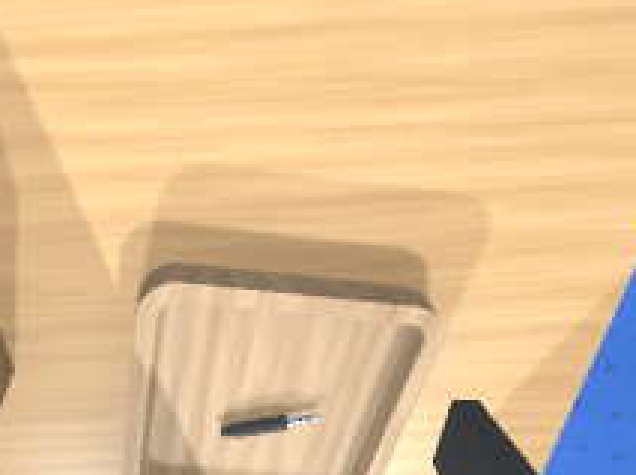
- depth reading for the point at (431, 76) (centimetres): 20.5
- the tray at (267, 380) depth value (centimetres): 23.5
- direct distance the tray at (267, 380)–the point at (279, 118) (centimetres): 10.4
